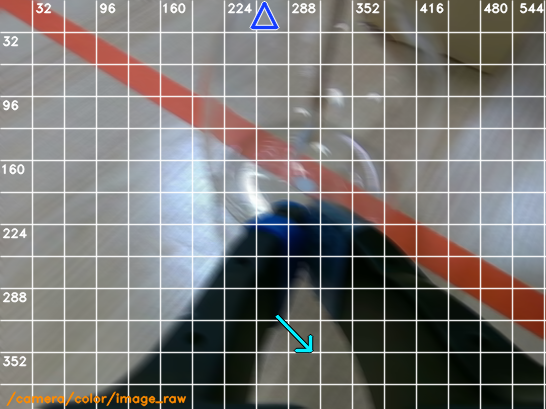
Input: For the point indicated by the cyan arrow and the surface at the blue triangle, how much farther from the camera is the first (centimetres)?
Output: 3.8cm
